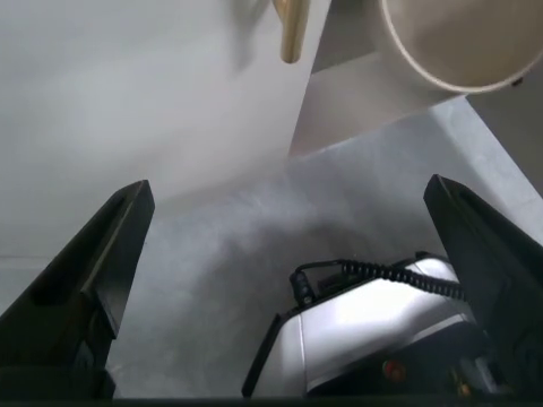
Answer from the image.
### what is distance between point (289, 196) and point (234, 366)
I need it in centimetres.
approx. 34.4 cm

### the depth at point (480, 154)? I need it in centimetres.
approx. 78.1 cm

### Could you work out the distance between point (238, 301) and point (126, 370)? I need it in centimetres.
approx. 24.1 cm

